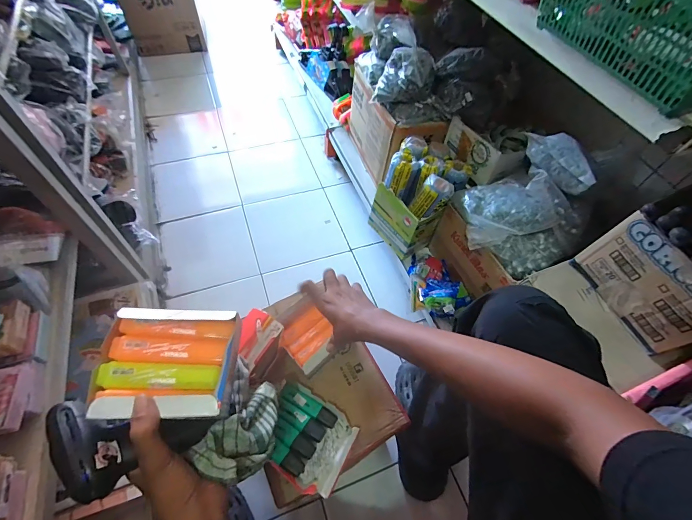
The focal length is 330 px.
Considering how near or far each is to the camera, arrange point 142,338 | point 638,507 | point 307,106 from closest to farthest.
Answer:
point 638,507 → point 142,338 → point 307,106

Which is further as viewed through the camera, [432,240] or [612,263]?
[432,240]

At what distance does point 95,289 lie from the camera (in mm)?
803

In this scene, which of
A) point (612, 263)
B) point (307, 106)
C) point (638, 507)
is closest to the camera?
point (638, 507)

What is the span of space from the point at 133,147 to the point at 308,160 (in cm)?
59.2

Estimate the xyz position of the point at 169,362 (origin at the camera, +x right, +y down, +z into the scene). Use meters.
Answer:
(-0.172, 0.100, 0.328)

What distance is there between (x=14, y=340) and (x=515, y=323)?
27.49 inches

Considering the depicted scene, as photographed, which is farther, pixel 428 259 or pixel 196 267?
pixel 196 267

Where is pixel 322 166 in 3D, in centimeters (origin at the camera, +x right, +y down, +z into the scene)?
(-9.1, -36.0, 128.7)

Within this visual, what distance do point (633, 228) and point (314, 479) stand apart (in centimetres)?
61.8

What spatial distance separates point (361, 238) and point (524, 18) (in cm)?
71.8

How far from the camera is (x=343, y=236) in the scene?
43.95 inches

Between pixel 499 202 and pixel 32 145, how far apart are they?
87.4 centimetres

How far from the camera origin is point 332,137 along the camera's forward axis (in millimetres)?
1190

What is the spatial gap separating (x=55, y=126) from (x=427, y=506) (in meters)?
1.120

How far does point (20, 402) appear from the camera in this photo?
0.451 m

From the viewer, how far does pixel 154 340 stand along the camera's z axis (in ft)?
1.101

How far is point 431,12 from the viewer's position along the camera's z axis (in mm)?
869

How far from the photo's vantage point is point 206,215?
3.755 ft

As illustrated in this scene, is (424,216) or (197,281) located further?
(197,281)

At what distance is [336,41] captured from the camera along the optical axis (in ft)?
4.123

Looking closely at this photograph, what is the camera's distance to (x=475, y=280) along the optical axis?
81.4 centimetres

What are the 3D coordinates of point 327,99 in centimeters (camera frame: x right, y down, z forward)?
(-7.1, -61.2, 127.6)
